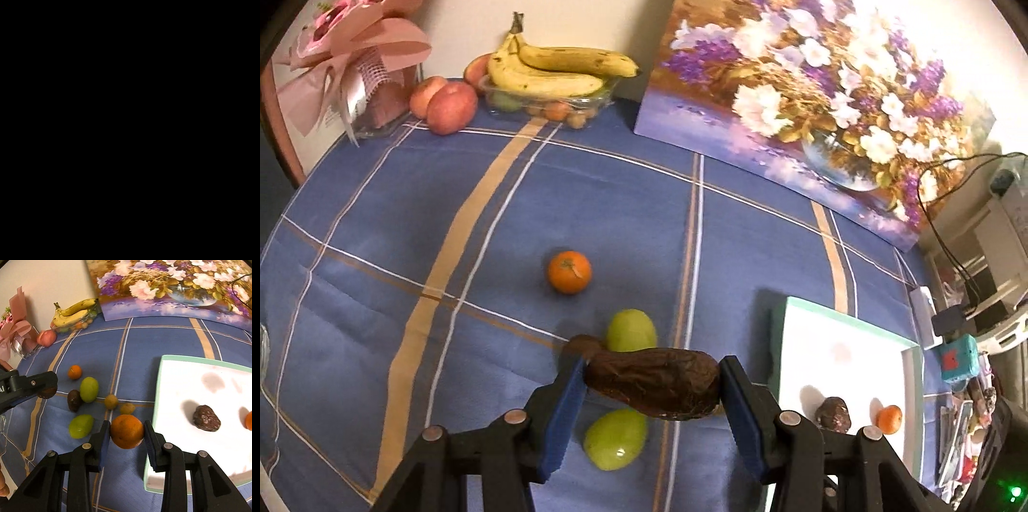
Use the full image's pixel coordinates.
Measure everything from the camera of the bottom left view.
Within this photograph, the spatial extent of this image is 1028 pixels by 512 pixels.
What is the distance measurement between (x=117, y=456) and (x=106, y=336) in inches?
12.19

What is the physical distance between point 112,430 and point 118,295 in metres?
0.389

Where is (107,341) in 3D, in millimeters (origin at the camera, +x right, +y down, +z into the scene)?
(-52, -122, 312)

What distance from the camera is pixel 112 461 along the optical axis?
6.65 inches

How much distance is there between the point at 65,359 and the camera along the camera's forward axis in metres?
0.325

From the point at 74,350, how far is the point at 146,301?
0.902 feet

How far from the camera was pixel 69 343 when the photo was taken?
36.7 centimetres

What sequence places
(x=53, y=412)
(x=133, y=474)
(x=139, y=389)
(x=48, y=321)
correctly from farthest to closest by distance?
(x=48, y=321) > (x=53, y=412) > (x=139, y=389) > (x=133, y=474)

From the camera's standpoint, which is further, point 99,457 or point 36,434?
point 36,434

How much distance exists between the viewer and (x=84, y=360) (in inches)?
11.77

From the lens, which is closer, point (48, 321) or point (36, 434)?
point (36, 434)

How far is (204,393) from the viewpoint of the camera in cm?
18.6

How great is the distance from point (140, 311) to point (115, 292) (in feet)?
0.351

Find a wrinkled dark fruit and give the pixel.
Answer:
[206,418]

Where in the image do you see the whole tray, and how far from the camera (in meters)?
[213,368], 0.197 meters

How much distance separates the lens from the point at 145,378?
231 mm

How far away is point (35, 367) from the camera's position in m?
0.373

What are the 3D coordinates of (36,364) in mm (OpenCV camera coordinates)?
(-366, -93, 381)

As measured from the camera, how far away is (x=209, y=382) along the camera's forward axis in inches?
7.59
